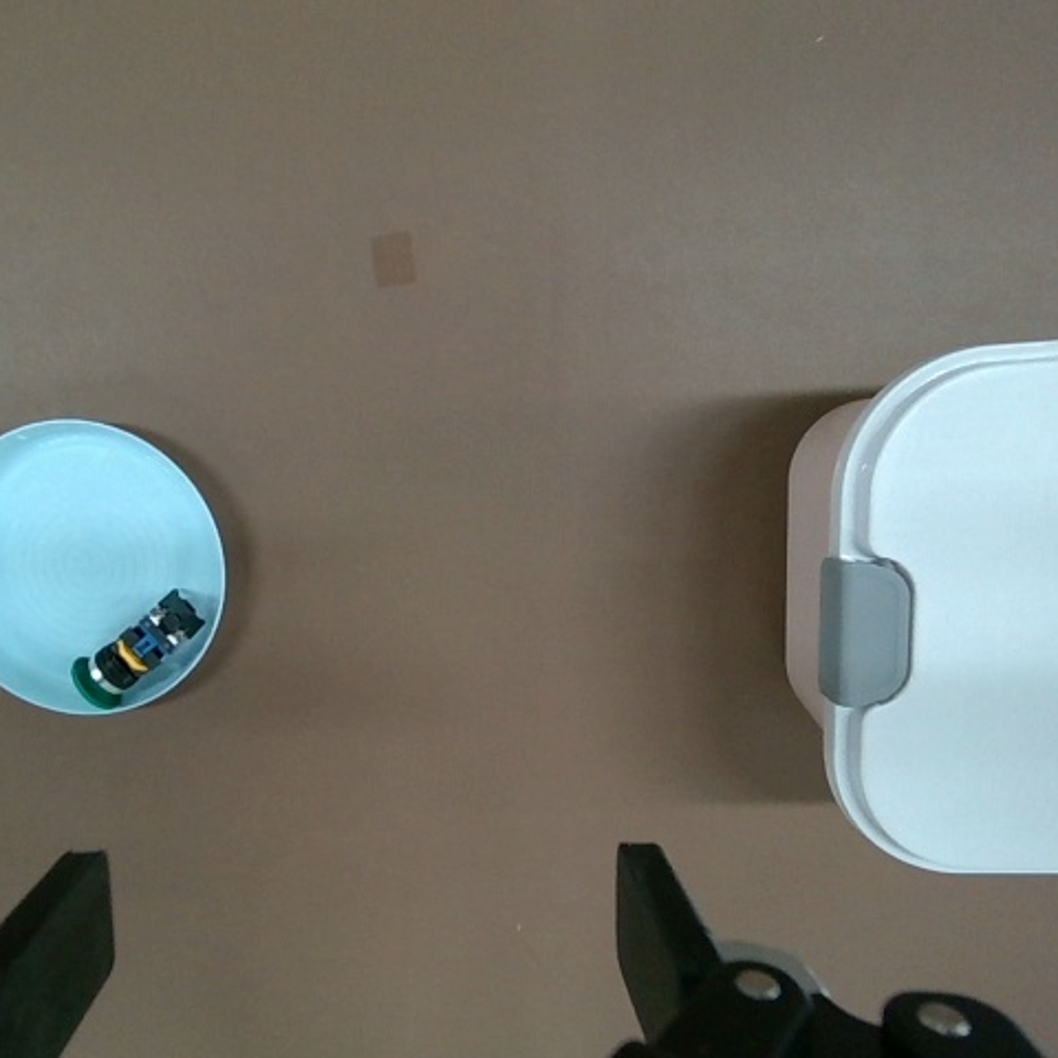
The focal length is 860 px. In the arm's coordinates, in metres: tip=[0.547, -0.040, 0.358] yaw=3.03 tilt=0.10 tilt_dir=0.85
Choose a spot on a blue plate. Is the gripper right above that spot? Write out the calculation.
Blue plate: pixel (71, 523)
Spot straight below the gripper: (442, 537)
Gap right in the image ≈ -0.234 m
Gap up in the image ≈ 0.011 m
Image right, in the arm's axes = (cos(yaw), sin(yaw)) = (cos(3.03), sin(3.03)) = (-0.994, 0.111)
Image up, in the arm's axes = (-sin(yaw), cos(yaw)) = (-0.111, -0.994)
Move = gap right × image right + gap up × image up = -0.234 × (-0.994, 0.111) + 0.011 × (-0.111, -0.994) = (0.231, -0.037) m
Goal = tip + move = (0.547, -0.040) + (0.231, -0.037) = (0.778, -0.077) m
Distance to move = √(0.231² + (-0.037)²) = 0.234 m
Lined up (within 0.02 m)? 0.234 ≥ 0.02, so no
